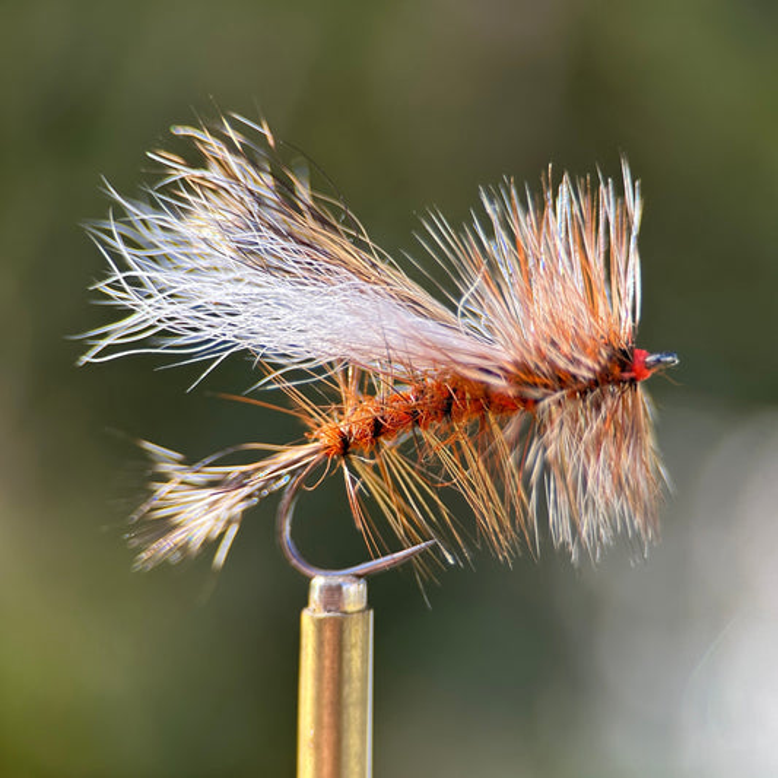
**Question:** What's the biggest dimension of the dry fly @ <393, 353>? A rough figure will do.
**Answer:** 27mm

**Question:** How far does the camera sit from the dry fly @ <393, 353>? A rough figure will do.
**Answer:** 57mm

